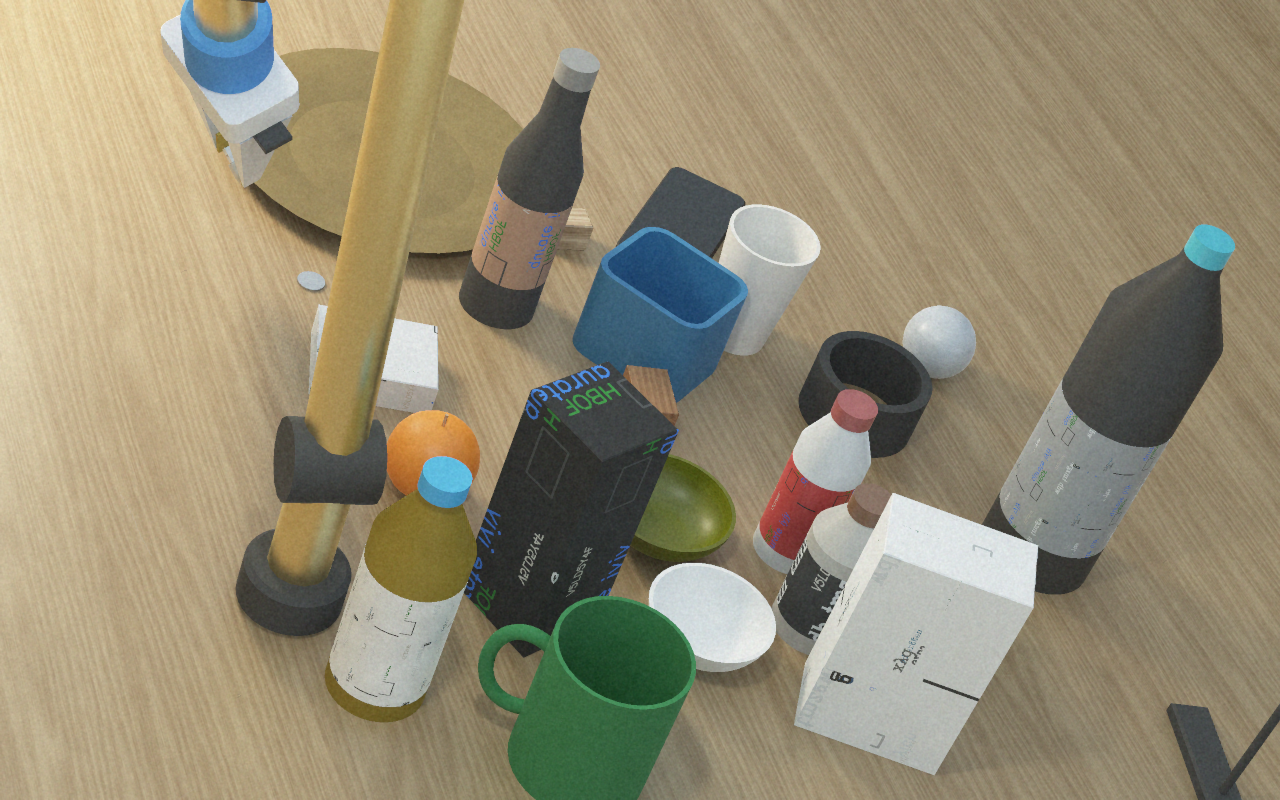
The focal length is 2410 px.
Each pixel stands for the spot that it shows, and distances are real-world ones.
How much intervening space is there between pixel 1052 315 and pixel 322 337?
0.839 meters

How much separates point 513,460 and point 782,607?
0.248m

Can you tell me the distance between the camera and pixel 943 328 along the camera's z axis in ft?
6.279

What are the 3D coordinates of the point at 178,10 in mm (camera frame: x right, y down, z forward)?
(-387, -327, 2017)

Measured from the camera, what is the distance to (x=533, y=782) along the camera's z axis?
4.910ft

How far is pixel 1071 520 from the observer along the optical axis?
1747 millimetres

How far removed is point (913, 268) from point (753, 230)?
22.8 cm

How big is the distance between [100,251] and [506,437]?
32.8 cm

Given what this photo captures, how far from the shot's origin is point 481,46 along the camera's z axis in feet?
6.939

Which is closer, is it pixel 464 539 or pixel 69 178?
pixel 464 539

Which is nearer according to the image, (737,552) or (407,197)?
(407,197)

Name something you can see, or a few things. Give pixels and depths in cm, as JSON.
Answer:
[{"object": "bottle", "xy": [816, 477], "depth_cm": 166.8}]

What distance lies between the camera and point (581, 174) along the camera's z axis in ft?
5.791

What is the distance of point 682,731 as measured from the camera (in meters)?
1.582

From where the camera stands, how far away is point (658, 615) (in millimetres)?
1500

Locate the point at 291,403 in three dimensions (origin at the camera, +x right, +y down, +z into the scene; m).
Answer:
(-0.247, 0.002, 1.702)

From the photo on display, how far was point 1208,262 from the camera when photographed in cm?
162.9

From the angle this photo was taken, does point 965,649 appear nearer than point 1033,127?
Yes
